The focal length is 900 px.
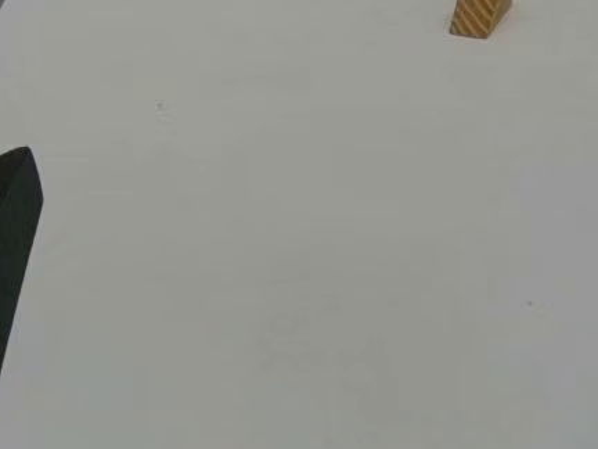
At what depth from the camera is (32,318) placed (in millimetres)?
414

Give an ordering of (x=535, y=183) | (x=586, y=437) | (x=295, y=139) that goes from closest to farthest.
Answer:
(x=586, y=437) → (x=535, y=183) → (x=295, y=139)

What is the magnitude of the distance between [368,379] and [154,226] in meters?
0.148

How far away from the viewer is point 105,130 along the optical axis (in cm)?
52.1

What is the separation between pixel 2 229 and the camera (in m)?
0.108

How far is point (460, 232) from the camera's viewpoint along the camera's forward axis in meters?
0.417

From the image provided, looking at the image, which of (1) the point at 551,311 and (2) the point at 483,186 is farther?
(2) the point at 483,186

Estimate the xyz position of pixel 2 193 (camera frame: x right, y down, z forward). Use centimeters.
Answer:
(-3.6, -0.4, 11.0)

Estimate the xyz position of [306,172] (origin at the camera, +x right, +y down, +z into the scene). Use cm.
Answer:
(0.4, -2.7, 46.6)

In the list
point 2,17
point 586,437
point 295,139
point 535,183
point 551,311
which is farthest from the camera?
point 2,17

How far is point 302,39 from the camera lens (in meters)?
0.567

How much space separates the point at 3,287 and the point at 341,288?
0.976ft

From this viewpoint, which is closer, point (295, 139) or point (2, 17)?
point (295, 139)

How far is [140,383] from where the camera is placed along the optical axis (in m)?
0.377

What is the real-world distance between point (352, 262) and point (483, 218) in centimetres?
6.7

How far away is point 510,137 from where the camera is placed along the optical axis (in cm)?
46.4

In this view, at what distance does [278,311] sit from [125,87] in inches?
8.68

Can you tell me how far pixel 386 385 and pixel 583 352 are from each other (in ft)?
0.263

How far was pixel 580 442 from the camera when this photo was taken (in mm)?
326

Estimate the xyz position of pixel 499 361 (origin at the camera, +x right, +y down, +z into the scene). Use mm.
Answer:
(81, 55, 359)

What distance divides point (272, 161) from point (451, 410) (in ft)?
0.607

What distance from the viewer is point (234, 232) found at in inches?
17.31

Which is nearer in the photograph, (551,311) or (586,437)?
(586,437)
